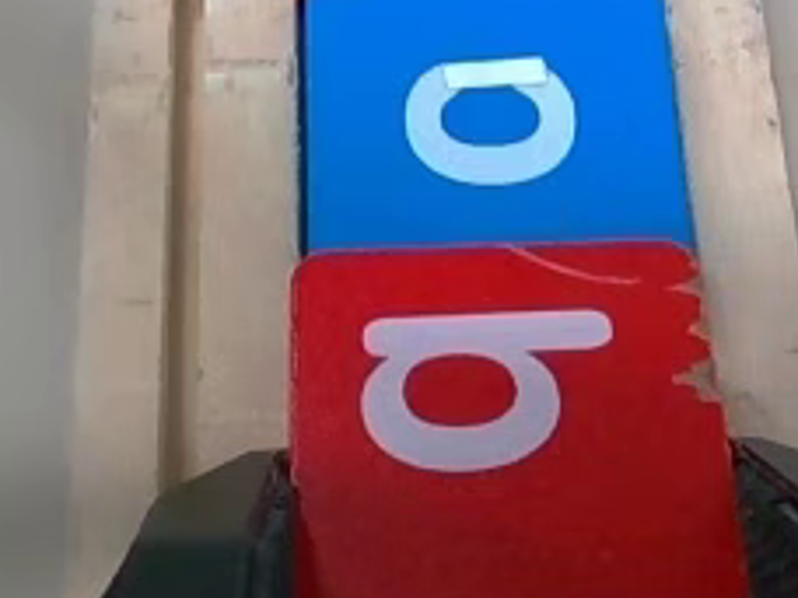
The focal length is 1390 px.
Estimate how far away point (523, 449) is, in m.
0.10
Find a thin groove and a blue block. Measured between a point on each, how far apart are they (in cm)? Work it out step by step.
Thin groove: pixel (187, 22), depth ≈ 13.0 cm
Blue block: pixel (488, 106), depth ≈ 10.9 cm
Offset in the image plane ≈ 2.9 cm
Depth offset = 13.0 - 10.9 = 2.1 cm
Total distance = √(offset in the image plane² + depth offset²) = √(2.9² + 2.1²) = 3.6 cm
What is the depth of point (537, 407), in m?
0.10
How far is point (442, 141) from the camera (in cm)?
10.8
